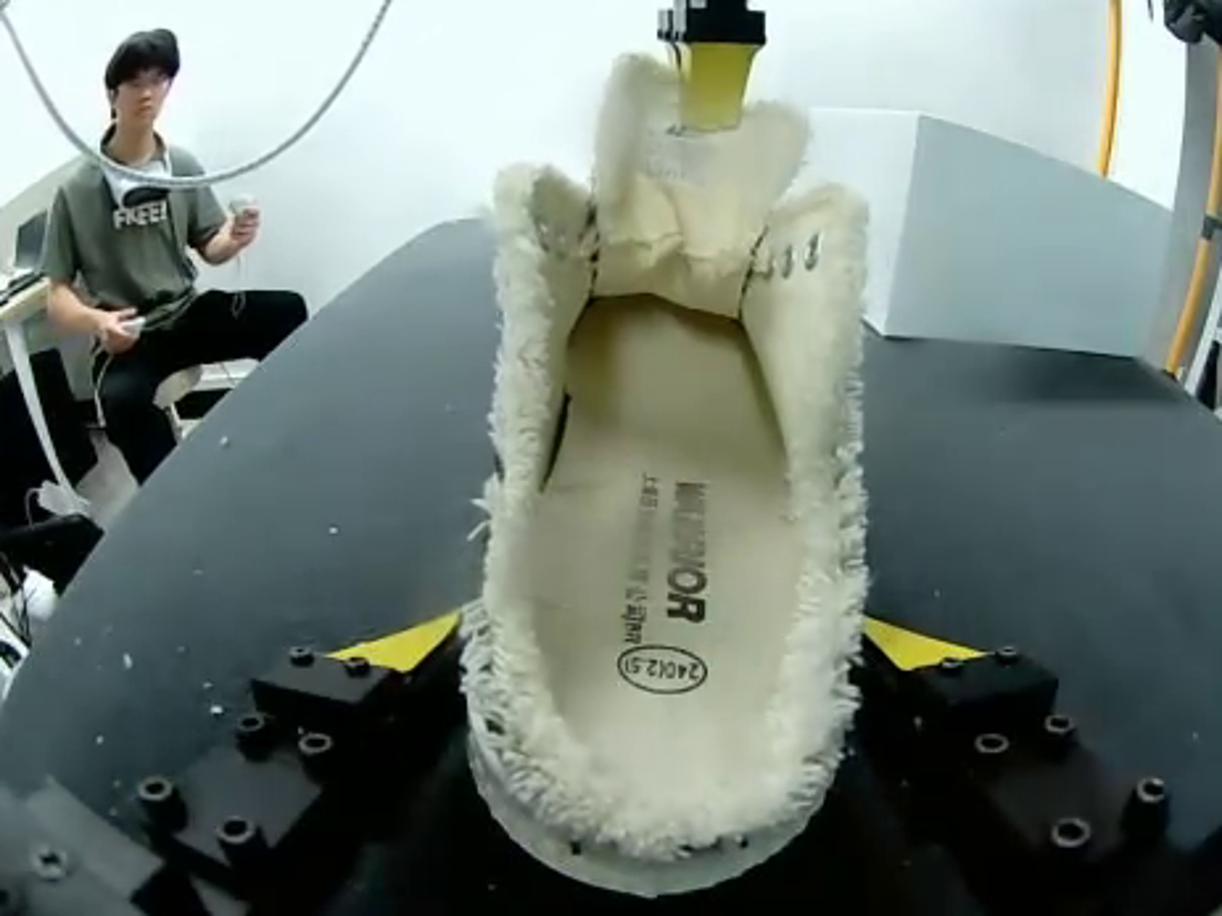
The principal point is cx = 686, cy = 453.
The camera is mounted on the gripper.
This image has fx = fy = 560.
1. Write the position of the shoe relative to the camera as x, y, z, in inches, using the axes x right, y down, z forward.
(0.0, 1.5, 4.3)
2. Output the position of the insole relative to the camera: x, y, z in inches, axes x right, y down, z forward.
(0.0, 1.2, 4.8)
